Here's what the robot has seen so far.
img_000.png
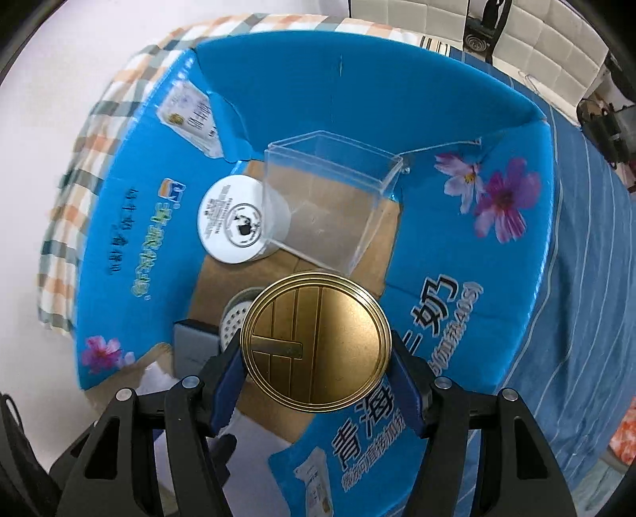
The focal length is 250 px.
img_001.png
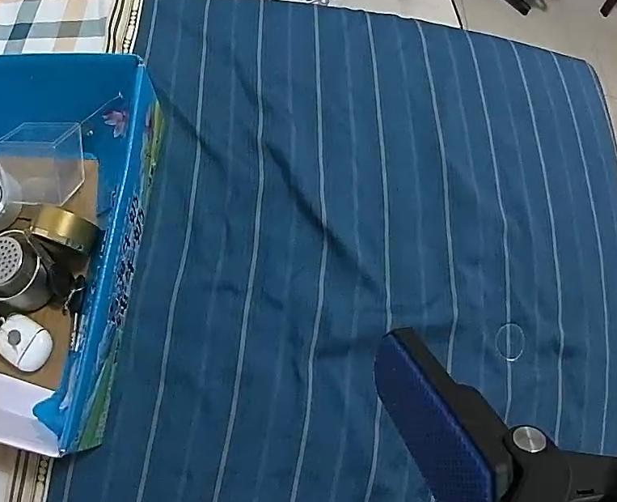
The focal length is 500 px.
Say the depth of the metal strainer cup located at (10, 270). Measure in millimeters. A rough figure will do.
385
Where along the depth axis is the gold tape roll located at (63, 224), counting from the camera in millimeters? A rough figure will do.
409
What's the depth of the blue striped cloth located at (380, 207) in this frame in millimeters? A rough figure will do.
506
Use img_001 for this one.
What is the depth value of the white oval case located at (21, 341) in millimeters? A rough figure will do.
399
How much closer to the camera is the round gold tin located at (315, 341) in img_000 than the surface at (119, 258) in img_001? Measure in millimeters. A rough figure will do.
282
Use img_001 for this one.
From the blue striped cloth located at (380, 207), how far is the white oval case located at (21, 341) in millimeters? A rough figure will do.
374
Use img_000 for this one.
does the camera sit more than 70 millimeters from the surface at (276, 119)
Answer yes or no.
Yes
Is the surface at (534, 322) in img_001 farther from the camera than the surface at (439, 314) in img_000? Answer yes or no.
Yes
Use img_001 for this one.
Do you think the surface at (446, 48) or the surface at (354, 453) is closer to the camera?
surface at (354, 453)
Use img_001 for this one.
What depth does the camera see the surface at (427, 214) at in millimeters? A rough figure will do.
510
